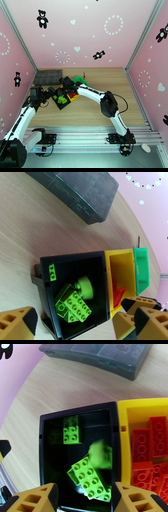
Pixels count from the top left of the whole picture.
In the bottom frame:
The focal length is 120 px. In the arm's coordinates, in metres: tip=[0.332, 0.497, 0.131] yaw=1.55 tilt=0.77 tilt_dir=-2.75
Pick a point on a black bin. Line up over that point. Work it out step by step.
Black bin: at (77, 409)
Spot straight below the gripper: (106, 472)
Offset right in the image ≈ -0.025 m
Offset up in the image ≈ 0.091 m
Image right, in the arm's axes = (cos(yaw), sin(yaw)) = (cos(1.55), sin(1.55)) = (0.021, 1.000)
Image up, in the arm's axes = (-sin(yaw), cos(yaw)) = (-1.000, 0.021)
Move = offset right × image right + offset up × image up = -0.025 × (0.021, 1.000) + 0.091 × (-1.000, 0.021) = (-0.092, -0.023) m
New position = tip + move = (0.332, 0.497) + (-0.092, -0.023) = (0.240, 0.474) m
Distance to move = √((-0.092)² + (-0.023)²) = 0.095 m
Lined up before the move (within 0.02 m)? 0.095 ≥ 0.02, so no
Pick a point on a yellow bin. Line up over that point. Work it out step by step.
Yellow bin: at (145, 403)
Spot straight below the gripper: (106, 472)
Offset right in the image ≈ 0.065 m
Offset up in the image ≈ 0.086 m
Image right, in the arm's axes = (cos(yaw), sin(yaw)) = (cos(1.55), sin(1.55)) = (0.021, 1.000)
Image up, in the arm's axes = (-sin(yaw), cos(yaw)) = (-1.000, 0.021)
Move = offset right × image right + offset up × image up = 0.065 × (0.021, 1.000) + 0.086 × (-1.000, 0.021) = (-0.085, 0.067) m
New position = tip + move = (0.332, 0.497) + (-0.085, 0.067) = (0.247, 0.564) m
Distance to move = √((-0.085)² + 0.067²) = 0.108 m
Lined up before the move (within 0.02 m)? 0.108 ≥ 0.02, so no
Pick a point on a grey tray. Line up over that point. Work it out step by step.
Grey tray: at (101, 355)
Spot straight below the gripper: (106, 472)
Offset right in the image ≈ 0.015 m (measured in the arm's xy plane; from this camera angle, the point appears left of the landing spot)
Offset up in the image ≈ 0.203 m
Image right, in the arm's axes = (cos(yaw), sin(yaw)) = (cos(1.55), sin(1.55)) = (0.021, 1.000)
Image up, in the arm's axes = (-sin(yaw), cos(yaw)) = (-1.000, 0.021)
Move = offset right × image right + offset up × image up = 0.015 × (0.021, 1.000) + 0.203 × (-1.000, 0.021) = (-0.203, 0.019) m
New position = tip + move = (0.332, 0.497) + (-0.203, 0.019) = (0.129, 0.516) m
Distance to move = √((-0.203)² + 0.019²) = 0.204 m
Lined up before the move (within 0.02 m)? 0.204 ≥ 0.02, so no
